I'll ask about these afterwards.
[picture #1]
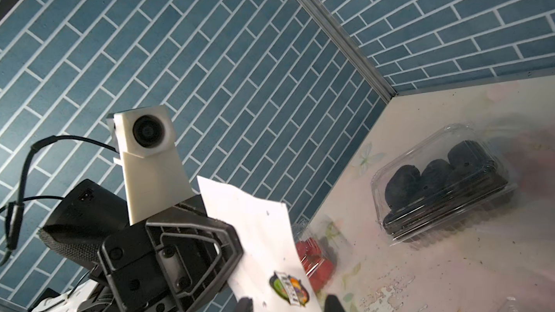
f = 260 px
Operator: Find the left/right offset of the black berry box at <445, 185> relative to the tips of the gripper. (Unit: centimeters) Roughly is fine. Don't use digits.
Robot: right: twenty-five centimetres
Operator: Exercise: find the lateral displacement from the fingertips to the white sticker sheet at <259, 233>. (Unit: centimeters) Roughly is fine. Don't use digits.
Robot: left: one centimetre
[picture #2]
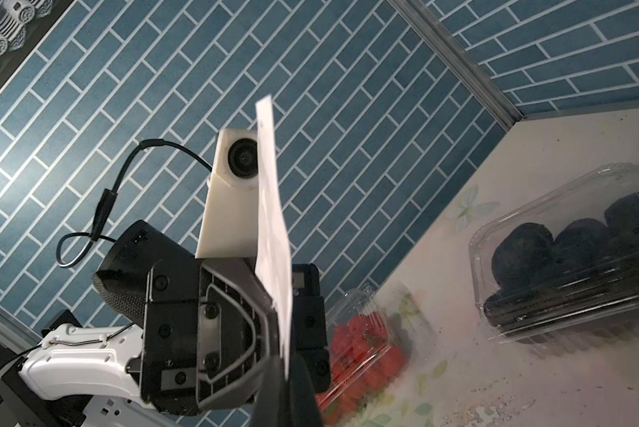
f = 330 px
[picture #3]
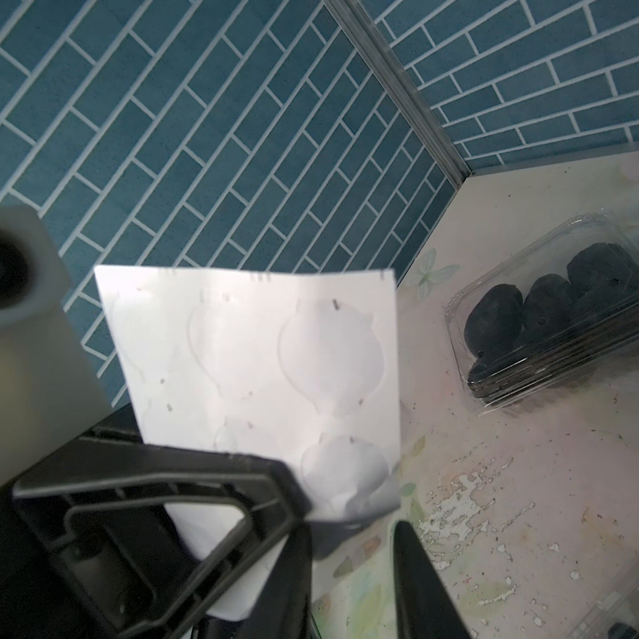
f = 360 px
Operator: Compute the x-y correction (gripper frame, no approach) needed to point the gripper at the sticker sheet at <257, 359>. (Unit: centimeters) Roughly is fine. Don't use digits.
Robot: left: two centimetres, up: five centimetres
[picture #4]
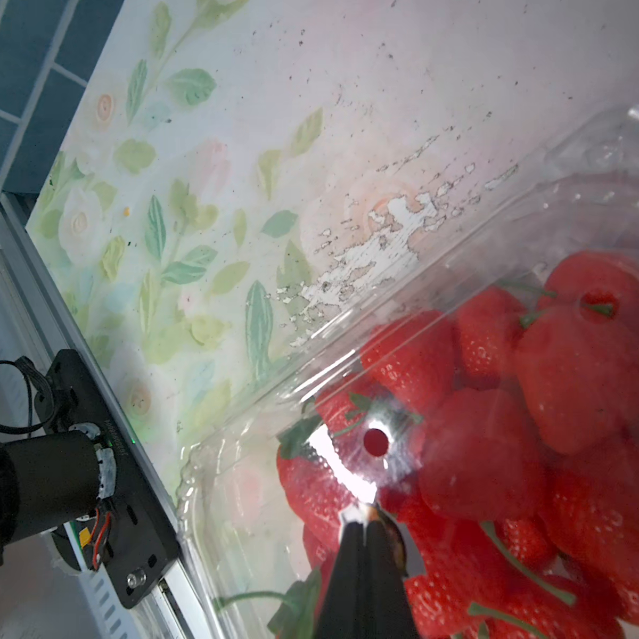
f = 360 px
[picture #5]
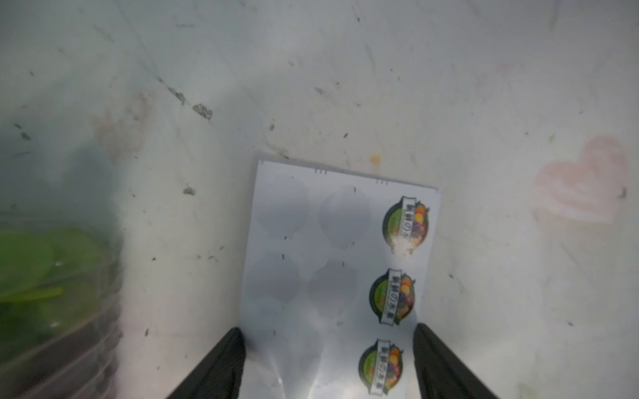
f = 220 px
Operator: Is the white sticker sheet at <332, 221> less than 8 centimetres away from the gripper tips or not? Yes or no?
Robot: yes
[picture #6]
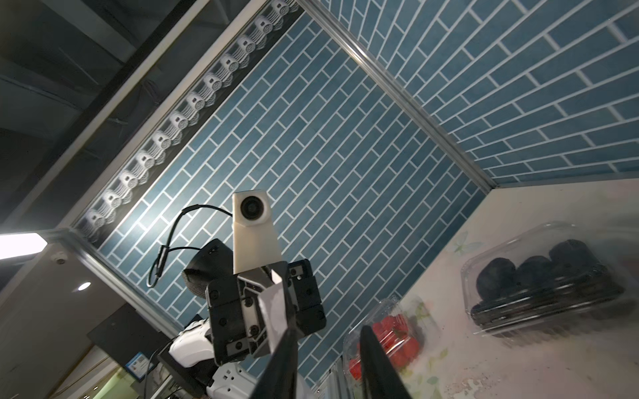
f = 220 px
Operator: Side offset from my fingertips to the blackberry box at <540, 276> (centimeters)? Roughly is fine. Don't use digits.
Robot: right: thirty-three centimetres
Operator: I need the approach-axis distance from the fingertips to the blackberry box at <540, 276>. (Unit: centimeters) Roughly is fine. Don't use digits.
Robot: twenty-one centimetres
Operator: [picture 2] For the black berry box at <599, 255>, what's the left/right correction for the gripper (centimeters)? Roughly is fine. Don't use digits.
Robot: right: thirty-one centimetres
